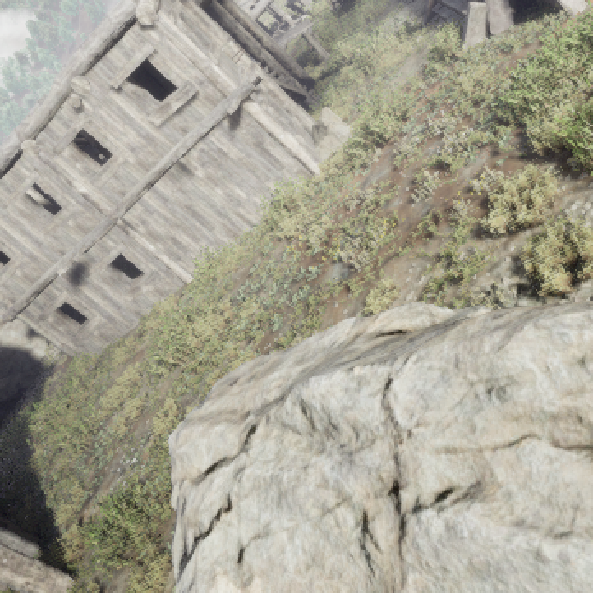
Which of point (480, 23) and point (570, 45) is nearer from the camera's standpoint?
point (570, 45)

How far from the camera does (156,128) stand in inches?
458

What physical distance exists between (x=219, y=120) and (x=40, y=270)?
674 cm

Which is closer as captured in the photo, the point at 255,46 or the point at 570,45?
the point at 570,45

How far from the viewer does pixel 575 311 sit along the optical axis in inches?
105

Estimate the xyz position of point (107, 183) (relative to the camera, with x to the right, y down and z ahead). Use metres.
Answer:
(-4.68, -2.84, 12.54)

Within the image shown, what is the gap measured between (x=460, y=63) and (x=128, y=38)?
7056 mm

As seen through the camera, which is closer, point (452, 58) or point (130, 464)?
point (130, 464)

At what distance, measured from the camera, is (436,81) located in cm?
1078

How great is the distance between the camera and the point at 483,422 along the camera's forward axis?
287cm

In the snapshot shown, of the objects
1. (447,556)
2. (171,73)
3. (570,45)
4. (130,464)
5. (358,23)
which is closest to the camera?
(447,556)

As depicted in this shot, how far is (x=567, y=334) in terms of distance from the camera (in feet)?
8.59

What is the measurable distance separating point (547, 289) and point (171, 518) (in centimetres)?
606

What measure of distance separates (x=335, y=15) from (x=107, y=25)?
50.4 feet

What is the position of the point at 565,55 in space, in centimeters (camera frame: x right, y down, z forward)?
(406, -367, 757)

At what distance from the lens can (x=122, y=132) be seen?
461 inches

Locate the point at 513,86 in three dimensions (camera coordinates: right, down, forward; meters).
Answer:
(3.54, -3.46, 8.25)

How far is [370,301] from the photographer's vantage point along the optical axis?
303 inches

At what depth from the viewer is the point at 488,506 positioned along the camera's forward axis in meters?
2.70

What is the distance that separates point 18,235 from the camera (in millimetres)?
13540

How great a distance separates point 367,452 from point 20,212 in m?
12.7

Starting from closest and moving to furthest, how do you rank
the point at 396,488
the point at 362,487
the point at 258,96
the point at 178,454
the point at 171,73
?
the point at 396,488
the point at 362,487
the point at 178,454
the point at 171,73
the point at 258,96

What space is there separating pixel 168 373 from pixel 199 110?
5799 millimetres
